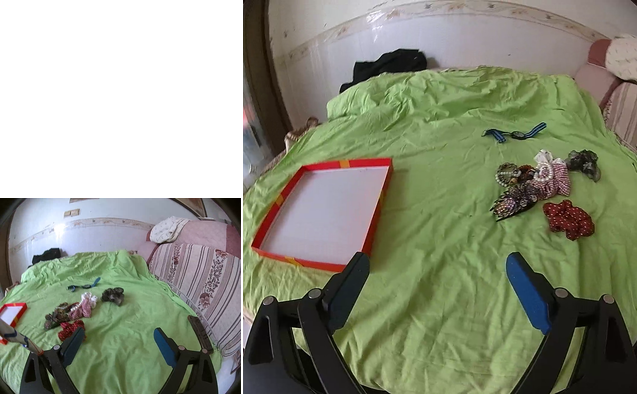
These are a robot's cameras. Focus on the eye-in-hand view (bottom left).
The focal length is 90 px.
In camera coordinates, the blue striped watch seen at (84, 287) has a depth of 50.5 cm.
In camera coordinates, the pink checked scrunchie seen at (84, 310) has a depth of 29.8 cm.
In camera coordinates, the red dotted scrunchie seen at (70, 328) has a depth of 21.5 cm.
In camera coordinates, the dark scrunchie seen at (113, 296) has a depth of 34.3 cm.
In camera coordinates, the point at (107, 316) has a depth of 30.9 cm.
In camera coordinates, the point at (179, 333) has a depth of 22.4 cm.
